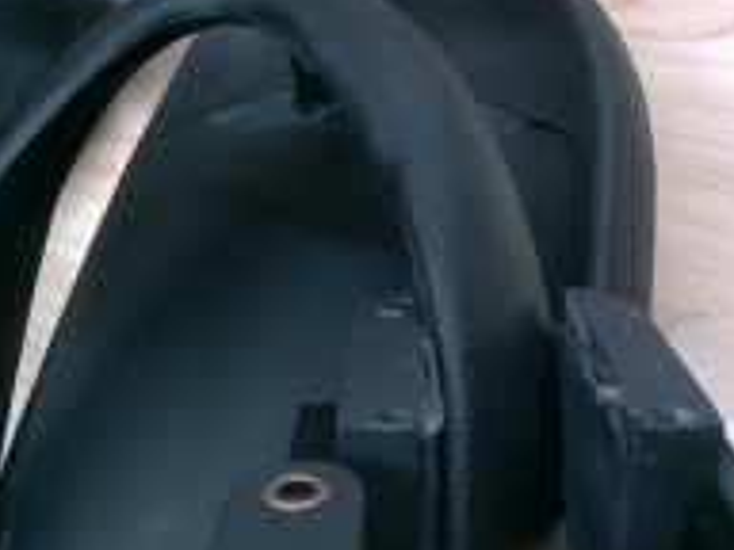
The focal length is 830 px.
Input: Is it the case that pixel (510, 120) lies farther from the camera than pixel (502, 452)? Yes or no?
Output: Yes.
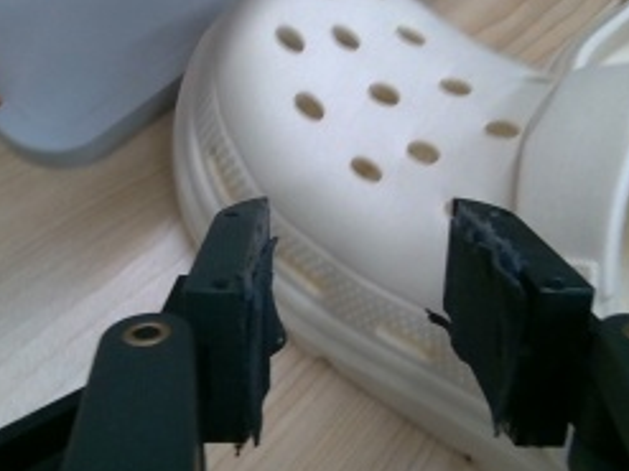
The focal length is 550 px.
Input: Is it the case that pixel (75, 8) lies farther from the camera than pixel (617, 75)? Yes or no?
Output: Yes.
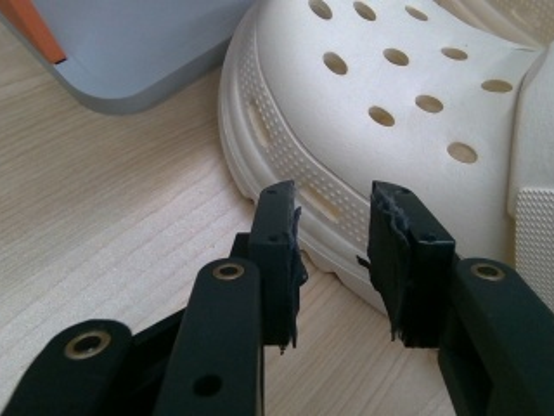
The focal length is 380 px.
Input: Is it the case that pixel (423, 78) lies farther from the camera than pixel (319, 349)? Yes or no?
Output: No.
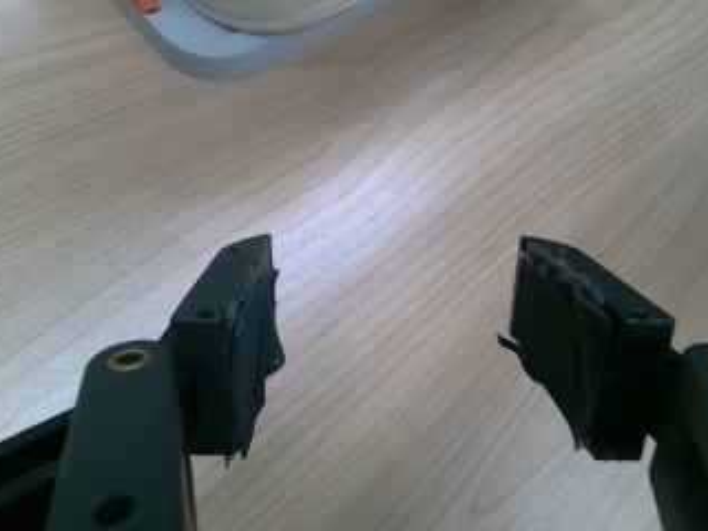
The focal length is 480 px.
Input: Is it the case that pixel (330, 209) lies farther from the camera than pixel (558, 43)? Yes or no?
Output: No.
